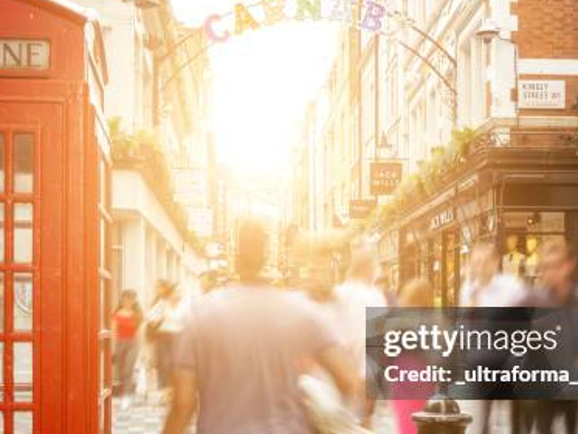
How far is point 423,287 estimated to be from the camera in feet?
30.3

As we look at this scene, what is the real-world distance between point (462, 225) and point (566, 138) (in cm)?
400

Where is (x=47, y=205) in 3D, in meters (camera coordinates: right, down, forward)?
(-0.97, -0.05, 3.91)

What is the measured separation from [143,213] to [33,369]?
17061 millimetres

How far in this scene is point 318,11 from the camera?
66.9ft

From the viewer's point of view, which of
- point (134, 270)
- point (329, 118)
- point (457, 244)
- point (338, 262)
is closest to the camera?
point (134, 270)

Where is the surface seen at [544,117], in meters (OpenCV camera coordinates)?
(5.46, -2.13, 21.02)

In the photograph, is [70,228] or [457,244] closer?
[70,228]

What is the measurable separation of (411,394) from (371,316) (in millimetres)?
1239

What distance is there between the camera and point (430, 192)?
26333mm

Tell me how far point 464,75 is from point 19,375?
21229 mm

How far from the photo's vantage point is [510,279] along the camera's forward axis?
8832mm

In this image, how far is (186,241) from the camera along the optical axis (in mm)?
38487

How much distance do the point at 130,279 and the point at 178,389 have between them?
58.3 feet

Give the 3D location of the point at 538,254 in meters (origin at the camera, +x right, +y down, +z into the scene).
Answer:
(5.42, 0.83, 21.28)

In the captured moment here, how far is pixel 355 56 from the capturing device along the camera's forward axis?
167ft

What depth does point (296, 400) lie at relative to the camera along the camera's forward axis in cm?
346

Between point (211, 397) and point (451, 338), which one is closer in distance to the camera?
point (211, 397)

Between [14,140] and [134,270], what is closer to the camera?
[14,140]

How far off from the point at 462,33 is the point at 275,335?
2155cm

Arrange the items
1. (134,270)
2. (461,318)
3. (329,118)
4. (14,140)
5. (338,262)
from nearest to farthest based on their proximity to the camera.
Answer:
(14,140)
(461,318)
(134,270)
(338,262)
(329,118)

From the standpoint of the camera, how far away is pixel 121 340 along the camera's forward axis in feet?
50.3

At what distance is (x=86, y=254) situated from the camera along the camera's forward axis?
3959 millimetres
